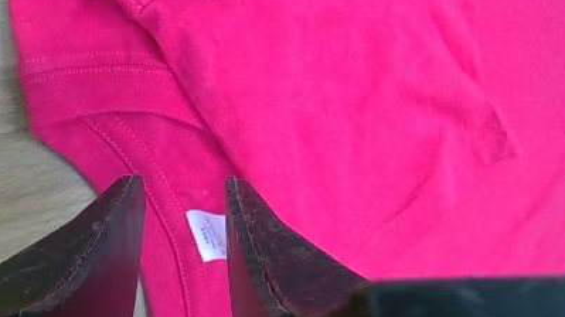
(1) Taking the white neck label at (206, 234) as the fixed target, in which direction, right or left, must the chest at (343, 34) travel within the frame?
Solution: left
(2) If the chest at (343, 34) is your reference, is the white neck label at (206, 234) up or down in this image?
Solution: down
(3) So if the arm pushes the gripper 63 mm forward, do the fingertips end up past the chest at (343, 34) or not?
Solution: no
